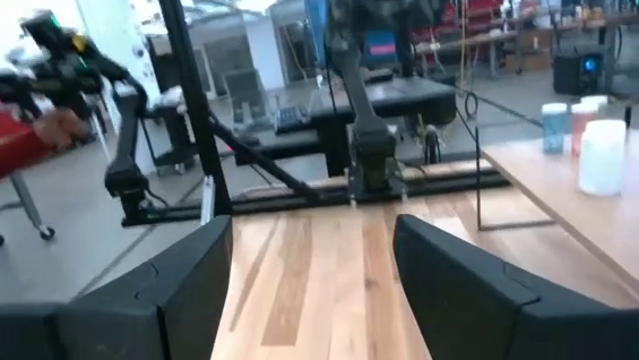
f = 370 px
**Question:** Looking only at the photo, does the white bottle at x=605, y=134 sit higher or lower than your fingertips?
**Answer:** Higher.

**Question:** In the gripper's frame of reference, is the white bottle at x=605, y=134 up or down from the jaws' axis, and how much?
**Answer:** Down 1.5 inches.

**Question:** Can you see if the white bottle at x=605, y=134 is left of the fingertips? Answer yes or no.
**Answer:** No.

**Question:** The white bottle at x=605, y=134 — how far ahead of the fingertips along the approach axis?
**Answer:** 10.0 inches.

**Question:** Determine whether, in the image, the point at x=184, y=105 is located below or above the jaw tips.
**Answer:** Above.

